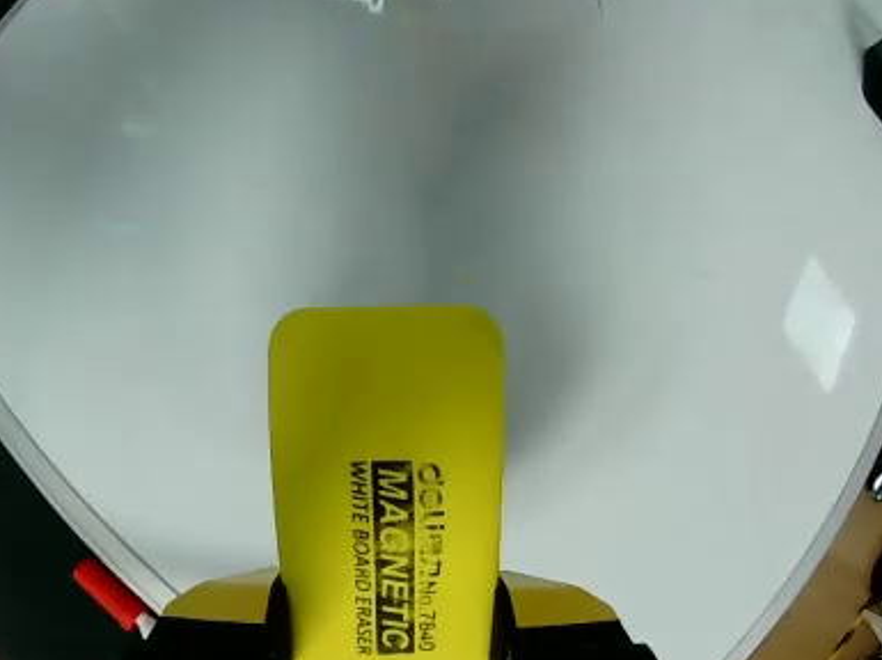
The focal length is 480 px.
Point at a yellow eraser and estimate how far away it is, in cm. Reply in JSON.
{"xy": [386, 393], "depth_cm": 9.1}
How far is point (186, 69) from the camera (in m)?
0.173
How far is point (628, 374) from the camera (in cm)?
16.7
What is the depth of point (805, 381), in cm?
16.3
